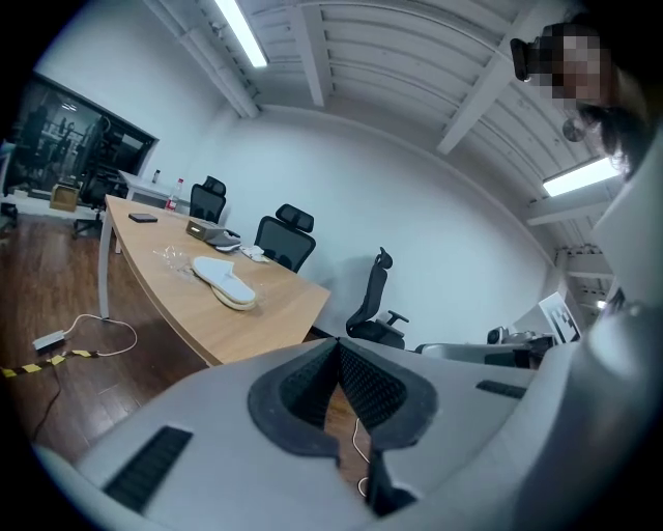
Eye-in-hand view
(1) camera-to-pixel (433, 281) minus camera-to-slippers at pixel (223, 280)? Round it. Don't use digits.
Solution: one hundred thirty-two centimetres
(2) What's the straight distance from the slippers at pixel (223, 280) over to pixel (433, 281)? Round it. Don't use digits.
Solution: two hundred two centimetres
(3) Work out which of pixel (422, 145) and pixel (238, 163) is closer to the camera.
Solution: pixel (422, 145)
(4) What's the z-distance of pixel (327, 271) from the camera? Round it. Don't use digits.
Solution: one hundred eighty-one centimetres
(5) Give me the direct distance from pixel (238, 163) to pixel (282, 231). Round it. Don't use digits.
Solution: one hundred sixty-three centimetres
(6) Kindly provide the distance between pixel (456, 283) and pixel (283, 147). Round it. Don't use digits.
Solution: two hundred ninety-two centimetres
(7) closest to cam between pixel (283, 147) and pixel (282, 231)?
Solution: pixel (282, 231)
